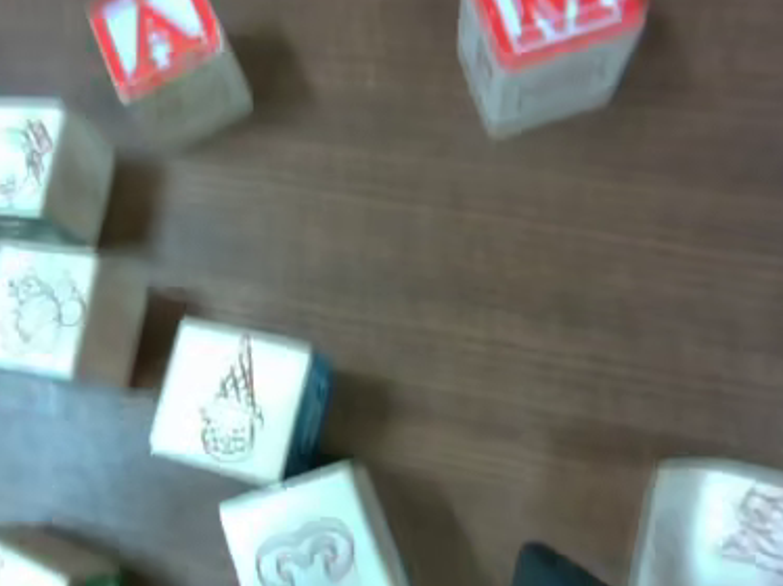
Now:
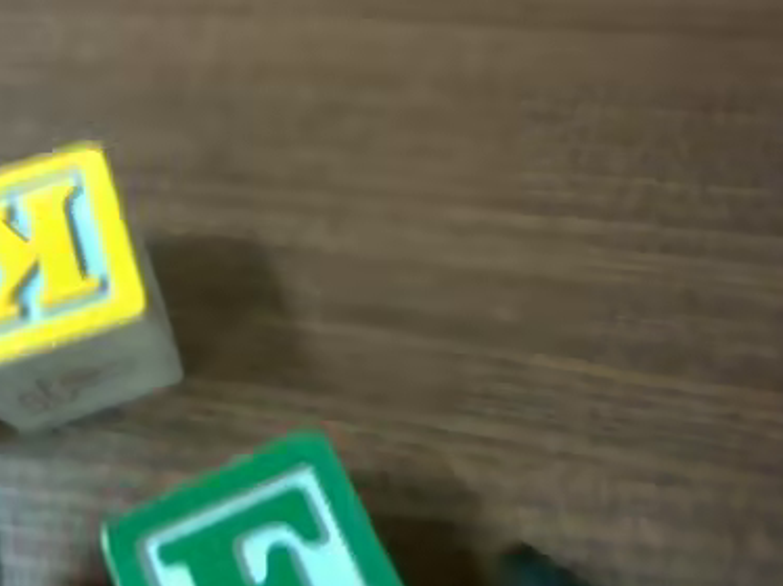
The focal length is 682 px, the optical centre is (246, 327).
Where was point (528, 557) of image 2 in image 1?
on the gripper
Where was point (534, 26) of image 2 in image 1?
out of view
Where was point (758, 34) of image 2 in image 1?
out of view
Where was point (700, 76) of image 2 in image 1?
out of view
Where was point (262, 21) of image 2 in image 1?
out of view
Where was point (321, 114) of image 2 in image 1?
out of view
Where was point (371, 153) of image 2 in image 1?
out of view
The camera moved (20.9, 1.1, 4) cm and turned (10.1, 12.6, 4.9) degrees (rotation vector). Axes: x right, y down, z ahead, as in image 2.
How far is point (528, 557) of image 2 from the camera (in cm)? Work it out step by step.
In image 1: it moves with the camera, so can't triangulate
Depth by eye ≈ 8.7 cm
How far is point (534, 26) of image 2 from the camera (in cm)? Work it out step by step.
In image 1: out of view, so can't triangulate
Depth by eye ≈ 14.4 cm
